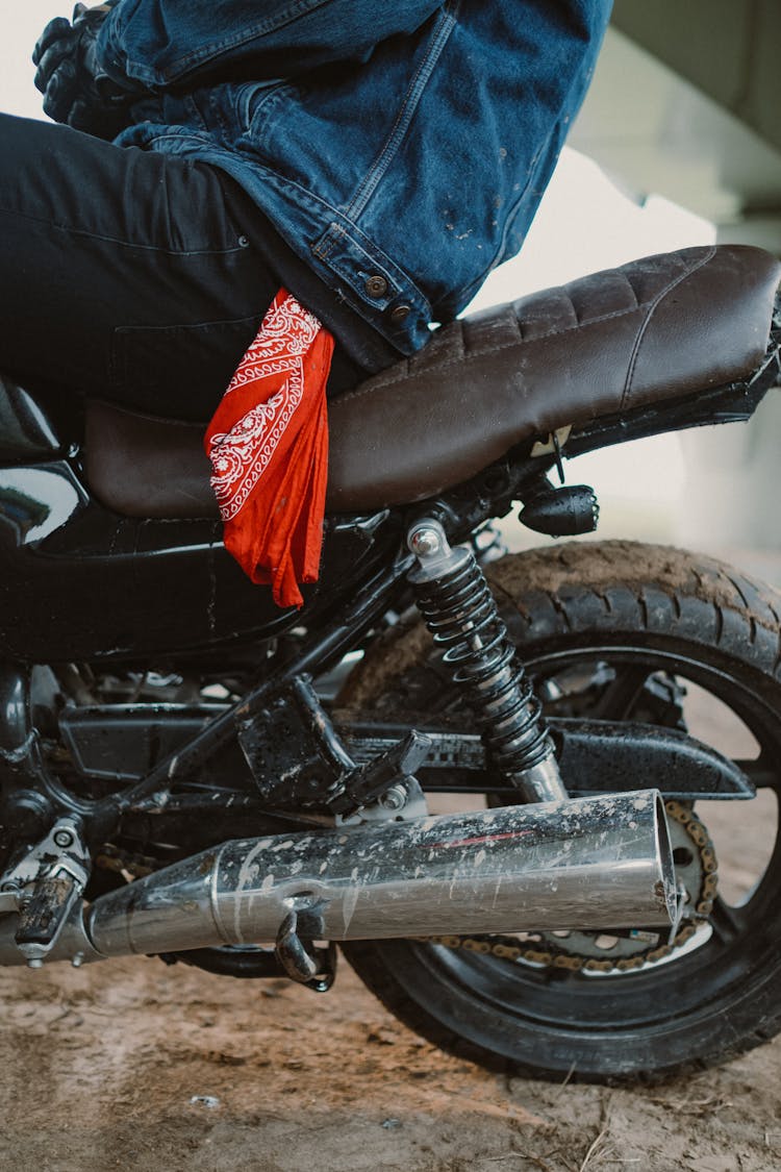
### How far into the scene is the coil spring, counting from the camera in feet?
The coil spring sits 5.8 ft from the camera.

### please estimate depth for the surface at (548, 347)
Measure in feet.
Along the camera's viewing axis, the surface at (548, 347) is 5.7 ft out.

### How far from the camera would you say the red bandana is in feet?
The estimated depth of the red bandana from the camera is 5.4 ft.

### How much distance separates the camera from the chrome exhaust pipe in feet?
In this image, the depth of the chrome exhaust pipe is roughly 5.6 ft.

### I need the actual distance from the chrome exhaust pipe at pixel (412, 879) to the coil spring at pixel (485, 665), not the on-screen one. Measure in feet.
Between the chrome exhaust pipe at pixel (412, 879) and the coil spring at pixel (485, 665), the distance is 0.8 ft.

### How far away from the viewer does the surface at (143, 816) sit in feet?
The range from the camera to the surface at (143, 816) is 6.2 ft.

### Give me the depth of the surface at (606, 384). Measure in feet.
The distance from the camera to the surface at (606, 384) is 5.6 ft.

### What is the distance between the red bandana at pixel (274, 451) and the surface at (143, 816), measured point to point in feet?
The real-world distance between the red bandana at pixel (274, 451) and the surface at (143, 816) is approximately 1.7 ft.

